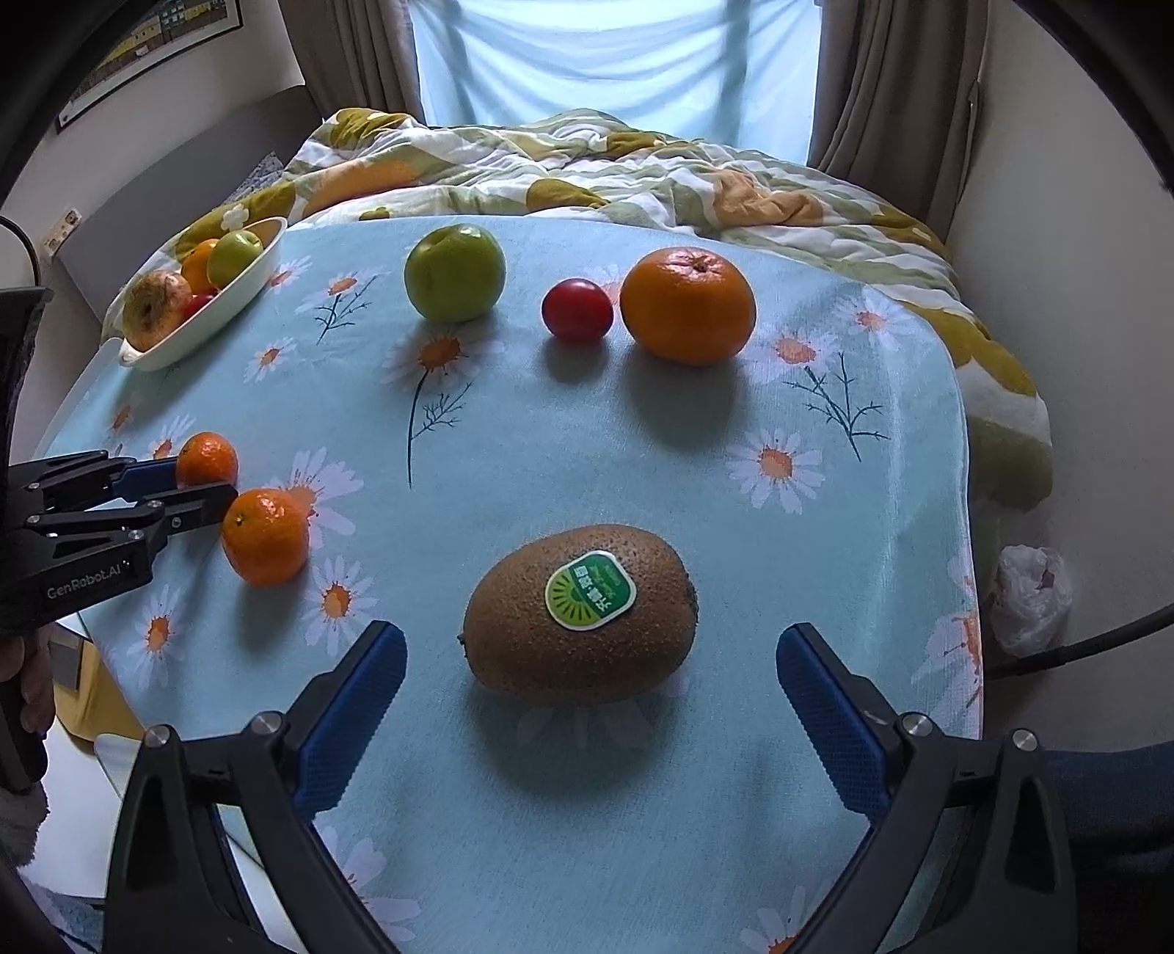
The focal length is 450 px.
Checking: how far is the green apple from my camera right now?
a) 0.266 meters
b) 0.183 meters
b
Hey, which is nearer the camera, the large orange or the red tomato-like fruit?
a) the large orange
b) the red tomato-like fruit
a
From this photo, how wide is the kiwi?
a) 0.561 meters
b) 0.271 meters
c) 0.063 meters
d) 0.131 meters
c
